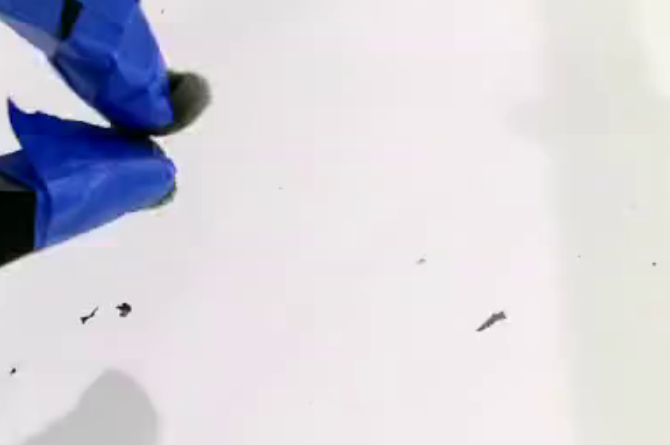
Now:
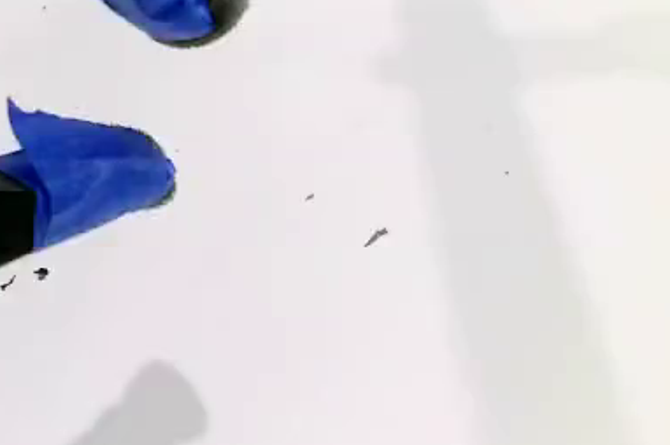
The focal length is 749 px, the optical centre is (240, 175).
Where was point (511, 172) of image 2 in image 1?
[657, 264]
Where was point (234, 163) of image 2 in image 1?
[341, 212]
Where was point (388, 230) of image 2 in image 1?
[506, 314]
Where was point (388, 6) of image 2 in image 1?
[533, 46]
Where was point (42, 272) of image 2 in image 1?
[127, 308]
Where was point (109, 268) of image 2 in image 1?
[196, 315]
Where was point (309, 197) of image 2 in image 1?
[419, 261]
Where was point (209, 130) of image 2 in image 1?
[319, 170]
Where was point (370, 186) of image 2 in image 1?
[490, 259]
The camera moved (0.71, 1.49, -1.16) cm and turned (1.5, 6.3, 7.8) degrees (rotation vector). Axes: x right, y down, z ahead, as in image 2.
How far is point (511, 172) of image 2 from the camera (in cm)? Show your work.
In image 1: (657, 264)
Lens distortion: too large to triangulate
Depth ≈ 18.3 cm
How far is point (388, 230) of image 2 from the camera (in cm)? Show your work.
In image 1: (506, 314)
Lens distortion: too large to triangulate
Depth ≈ 16.7 cm
